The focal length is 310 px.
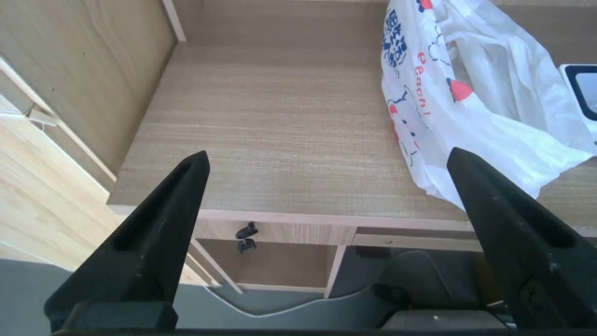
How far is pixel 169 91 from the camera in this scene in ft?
1.569

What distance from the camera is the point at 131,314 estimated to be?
63 mm

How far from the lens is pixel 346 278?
100.1 centimetres

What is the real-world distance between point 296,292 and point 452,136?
79.7 cm

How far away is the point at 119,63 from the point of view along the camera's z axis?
0.419 meters

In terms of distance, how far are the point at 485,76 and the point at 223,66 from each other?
1.320 ft

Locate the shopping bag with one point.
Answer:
[467, 84]

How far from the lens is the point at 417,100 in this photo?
1.213 ft

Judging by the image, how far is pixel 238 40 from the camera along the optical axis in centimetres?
53.7

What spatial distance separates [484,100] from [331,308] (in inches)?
29.96

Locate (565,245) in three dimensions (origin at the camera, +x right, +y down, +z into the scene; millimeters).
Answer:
(71, 20, 81)

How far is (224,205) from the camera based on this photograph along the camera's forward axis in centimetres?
37.4

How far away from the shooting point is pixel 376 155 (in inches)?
16.22

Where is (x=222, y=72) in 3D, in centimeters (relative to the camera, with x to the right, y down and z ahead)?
(-12.6, -16.5, 50.0)

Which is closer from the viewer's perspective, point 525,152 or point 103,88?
point 525,152

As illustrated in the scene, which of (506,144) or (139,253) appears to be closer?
(139,253)

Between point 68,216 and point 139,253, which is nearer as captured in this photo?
point 139,253

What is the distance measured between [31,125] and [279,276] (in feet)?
2.337
